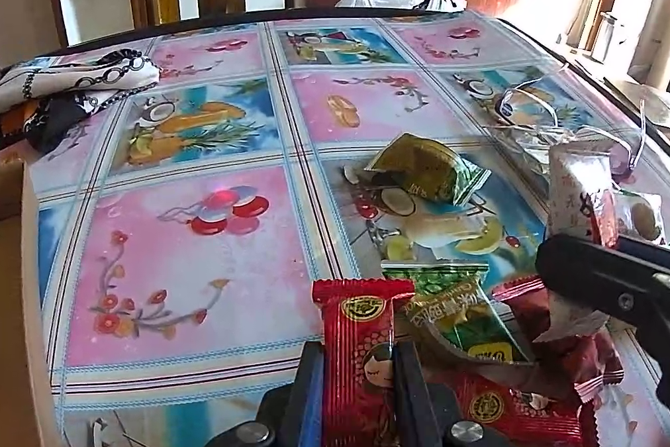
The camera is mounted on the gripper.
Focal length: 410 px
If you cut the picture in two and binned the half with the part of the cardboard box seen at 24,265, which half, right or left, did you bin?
left
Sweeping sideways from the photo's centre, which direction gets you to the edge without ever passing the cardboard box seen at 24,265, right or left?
right
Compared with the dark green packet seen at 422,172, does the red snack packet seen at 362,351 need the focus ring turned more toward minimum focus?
yes
